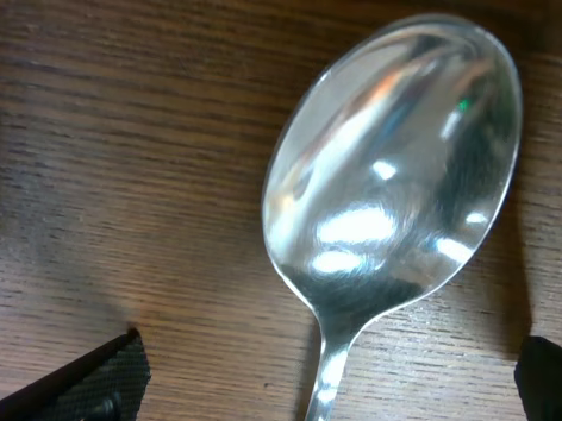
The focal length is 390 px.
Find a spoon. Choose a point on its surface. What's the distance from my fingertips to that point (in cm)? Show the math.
Where the fingertips would meet: at (326, 354), depth ≈ 9.5 cm
Spoon: at (391, 170), depth ≈ 6.8 cm
Forward = object depth - fingertip depth = 6.8 - 9.5 = -2.7 cm
Right of the fingertips ≈ 1.1 cm
Down from the fingertips ≈ -4.2 cm
Total distance = √(forward² + right² + down²) = √((-2.7)² + 1.1² + (-4.2)²) = 5.1 cm
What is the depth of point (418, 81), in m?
0.061
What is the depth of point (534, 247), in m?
0.086
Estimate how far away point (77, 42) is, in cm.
6.7
